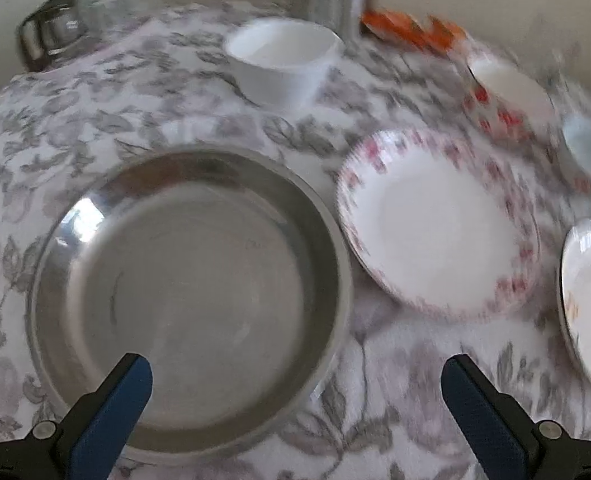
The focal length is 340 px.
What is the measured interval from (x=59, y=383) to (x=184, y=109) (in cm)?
28.8

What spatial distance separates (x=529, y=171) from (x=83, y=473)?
427 mm

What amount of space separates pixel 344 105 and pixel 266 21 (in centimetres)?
13.5

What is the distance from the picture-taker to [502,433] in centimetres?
6.2

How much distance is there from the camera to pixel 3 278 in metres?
0.24

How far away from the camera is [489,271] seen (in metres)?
0.25

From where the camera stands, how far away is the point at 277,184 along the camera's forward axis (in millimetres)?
257

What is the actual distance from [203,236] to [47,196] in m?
0.19

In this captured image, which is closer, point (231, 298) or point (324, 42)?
point (231, 298)

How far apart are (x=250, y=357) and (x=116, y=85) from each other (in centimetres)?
38.4

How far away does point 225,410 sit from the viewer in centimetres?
19.8

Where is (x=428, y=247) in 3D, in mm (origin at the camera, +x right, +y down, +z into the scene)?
(106, 5, 259)

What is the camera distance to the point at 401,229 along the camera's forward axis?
266 millimetres

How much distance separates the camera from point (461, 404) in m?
0.09

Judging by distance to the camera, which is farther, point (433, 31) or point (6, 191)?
point (433, 31)

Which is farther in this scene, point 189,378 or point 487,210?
point 487,210

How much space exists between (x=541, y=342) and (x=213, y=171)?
30.8 cm

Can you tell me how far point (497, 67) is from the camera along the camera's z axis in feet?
1.09

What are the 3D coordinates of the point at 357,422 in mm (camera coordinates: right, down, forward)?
(40, 118, 197)

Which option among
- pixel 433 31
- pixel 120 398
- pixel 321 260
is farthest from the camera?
pixel 433 31

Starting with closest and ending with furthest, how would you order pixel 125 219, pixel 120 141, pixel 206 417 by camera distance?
pixel 206 417, pixel 125 219, pixel 120 141

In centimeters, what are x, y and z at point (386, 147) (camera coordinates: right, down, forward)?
(8.1, -8.3, 29.1)

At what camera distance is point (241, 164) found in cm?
26.5
